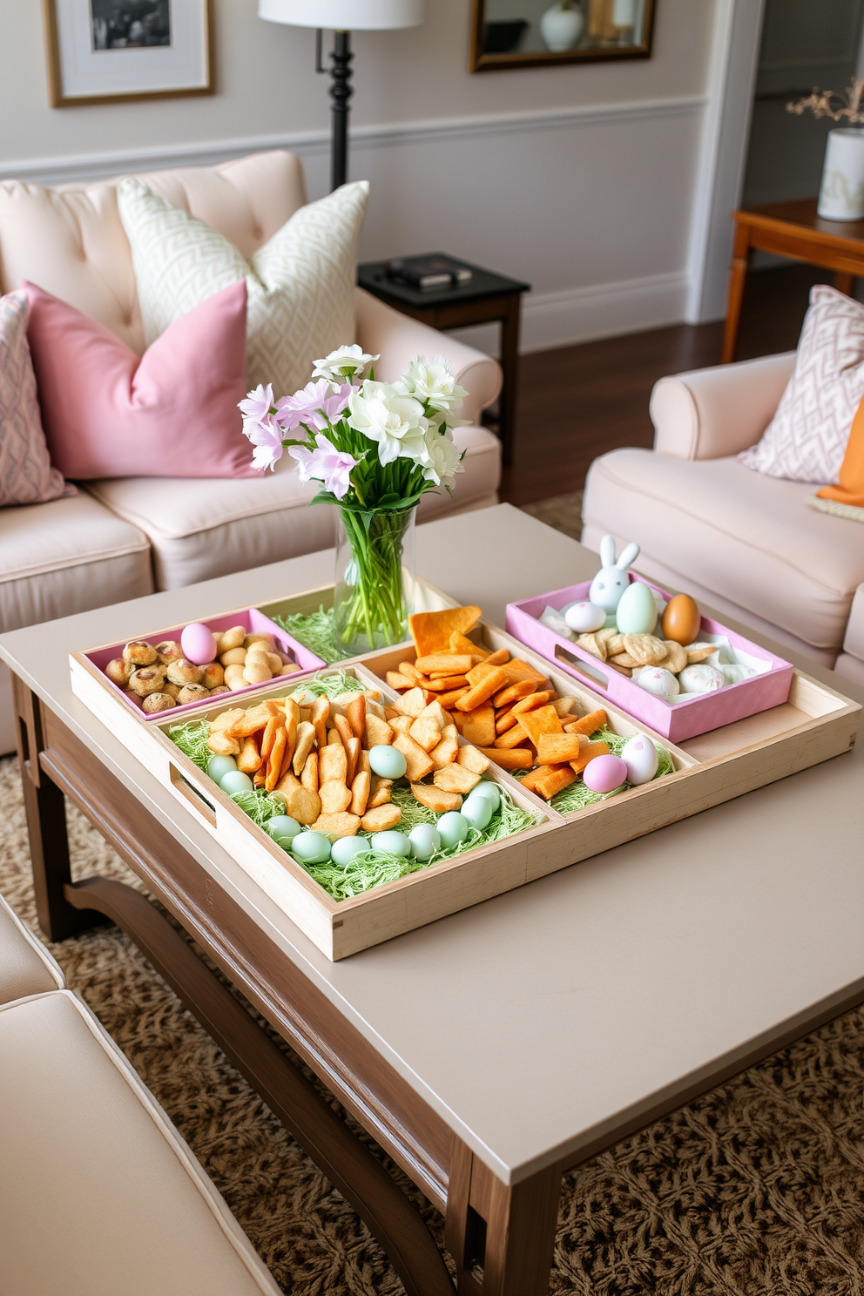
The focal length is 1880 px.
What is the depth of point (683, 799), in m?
2.284
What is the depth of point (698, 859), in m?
2.244
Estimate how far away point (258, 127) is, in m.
4.300
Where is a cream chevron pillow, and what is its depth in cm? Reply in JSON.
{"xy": [273, 278], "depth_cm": 333.5}
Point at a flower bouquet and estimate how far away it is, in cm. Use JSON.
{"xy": [364, 473], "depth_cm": 243.9}
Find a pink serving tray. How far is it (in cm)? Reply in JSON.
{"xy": [636, 696], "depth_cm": 240.2}
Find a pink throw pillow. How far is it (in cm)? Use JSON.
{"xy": [144, 393], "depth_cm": 313.8}
